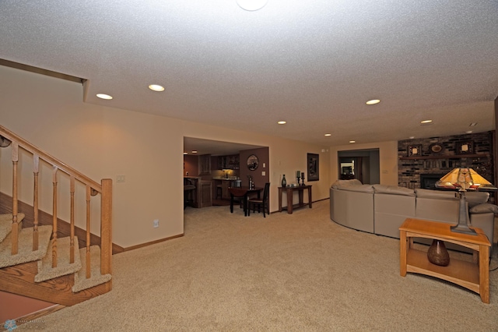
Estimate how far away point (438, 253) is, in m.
2.246
